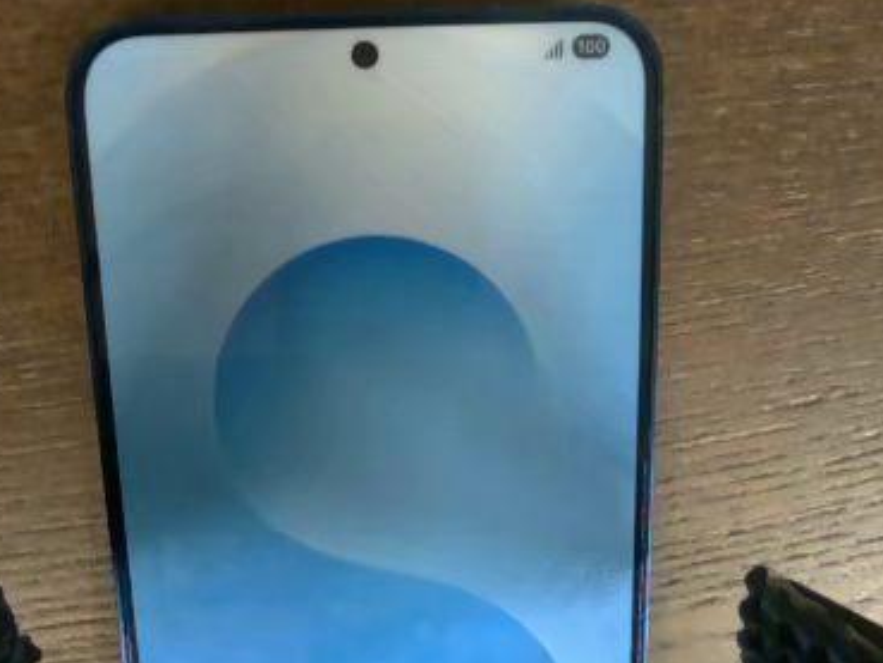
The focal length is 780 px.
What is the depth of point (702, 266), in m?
0.114
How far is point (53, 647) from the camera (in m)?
0.120
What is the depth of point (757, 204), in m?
0.113
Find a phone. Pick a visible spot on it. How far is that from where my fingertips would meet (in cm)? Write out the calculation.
Where the fingertips would meet: at (379, 625), depth ≈ 9.5 cm
Phone: at (367, 180), depth ≈ 10.1 cm
Forward = object depth − fingertip depth = 10.1 − 9.5 = 0.6 cm
Right of the fingertips ≈ -0.2 cm
Down from the fingertips ≈ -5.6 cm
Straight-line distance = √(forward² + right² + down²) = √(0.6² + (-0.2)² + (-5.6)²) = 5.6 cm
